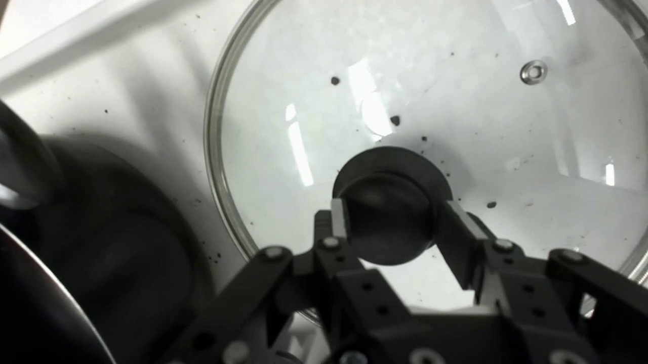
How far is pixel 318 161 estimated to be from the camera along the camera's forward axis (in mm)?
229

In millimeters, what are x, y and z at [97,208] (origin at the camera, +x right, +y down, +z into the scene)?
(-135, 15, 219)

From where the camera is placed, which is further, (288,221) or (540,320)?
(288,221)

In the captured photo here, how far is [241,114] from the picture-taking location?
0.777ft

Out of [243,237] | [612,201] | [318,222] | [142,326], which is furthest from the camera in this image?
[243,237]

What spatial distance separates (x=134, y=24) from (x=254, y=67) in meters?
0.092

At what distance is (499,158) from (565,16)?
0.068 metres

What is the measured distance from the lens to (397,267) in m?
0.218

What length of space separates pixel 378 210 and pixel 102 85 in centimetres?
23.1

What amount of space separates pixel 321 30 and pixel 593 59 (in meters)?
0.129

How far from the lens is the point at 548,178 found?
0.603ft

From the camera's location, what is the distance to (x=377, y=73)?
0.198 meters

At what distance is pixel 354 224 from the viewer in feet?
0.555

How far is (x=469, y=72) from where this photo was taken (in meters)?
0.181

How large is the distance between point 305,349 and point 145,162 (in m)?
0.182

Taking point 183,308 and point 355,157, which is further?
point 183,308

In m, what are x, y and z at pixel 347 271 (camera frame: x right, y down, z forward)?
(0.006, 0.025, 0.105)

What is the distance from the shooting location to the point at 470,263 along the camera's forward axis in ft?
0.450

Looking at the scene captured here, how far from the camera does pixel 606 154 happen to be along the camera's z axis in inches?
6.75

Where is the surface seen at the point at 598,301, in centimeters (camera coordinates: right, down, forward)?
(7.8, 3.4, 10.6)

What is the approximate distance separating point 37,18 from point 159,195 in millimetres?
153

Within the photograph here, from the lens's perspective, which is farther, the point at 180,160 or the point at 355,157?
the point at 180,160

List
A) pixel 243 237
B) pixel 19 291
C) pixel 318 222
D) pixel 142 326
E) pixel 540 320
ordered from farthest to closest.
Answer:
pixel 19 291, pixel 243 237, pixel 142 326, pixel 318 222, pixel 540 320
